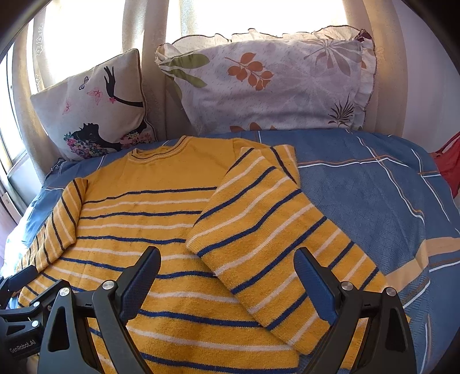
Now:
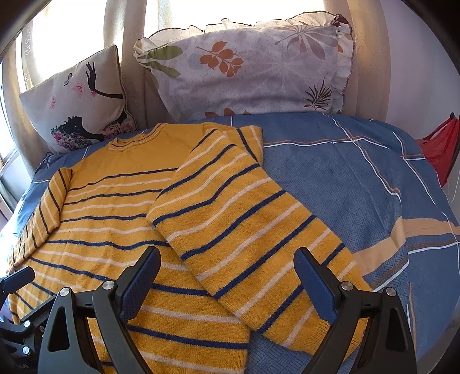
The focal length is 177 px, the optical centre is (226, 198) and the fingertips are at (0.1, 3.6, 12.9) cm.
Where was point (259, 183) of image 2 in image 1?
[304, 210]
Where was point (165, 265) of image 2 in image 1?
[211, 298]
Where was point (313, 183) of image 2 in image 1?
[348, 207]
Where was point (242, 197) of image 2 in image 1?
[290, 225]
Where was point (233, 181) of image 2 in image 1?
[278, 208]
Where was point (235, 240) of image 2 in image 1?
[285, 271]
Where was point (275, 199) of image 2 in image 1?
[319, 227]
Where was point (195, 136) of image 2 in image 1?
[225, 152]
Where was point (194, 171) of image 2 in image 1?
[234, 194]
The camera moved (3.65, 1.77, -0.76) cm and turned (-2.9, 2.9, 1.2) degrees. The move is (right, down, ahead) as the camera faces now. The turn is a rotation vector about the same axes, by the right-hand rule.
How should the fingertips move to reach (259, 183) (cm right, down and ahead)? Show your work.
Match in image 1: (304, 210)
Lens distortion: too large to triangulate
Estimated depth ≈ 17.9 cm
Right of the camera = (x - centre x) * depth / focal length = (259 - 226) * 17.9 / 177 = 3.3 cm
Down from the camera = (y - centre y) * depth / focal length = (183 - 198) * 17.9 / 177 = -1.5 cm
Offset = (right, down, depth) - fingertips = (3.3, -1.5, 17.9) - (0.1, 3.6, 12.9) = (3.2, -5.1, 5.0) cm
If I closed now, would that point be between the fingertips? no
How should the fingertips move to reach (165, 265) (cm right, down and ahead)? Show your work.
Match in image 1: (211, 298)
Lens distortion: too large to triangulate
Estimated depth ≈ 14.2 cm
Right of the camera ≈ -5.5 cm
Down from the camera ≈ 6.0 cm
Offset = (right, down, depth) - fingertips = (-5.5, 6.0, 14.2) - (0.1, 3.6, 12.9) = (-5.6, 2.4, 1.3) cm
If I closed now, would that point be between the fingertips? no
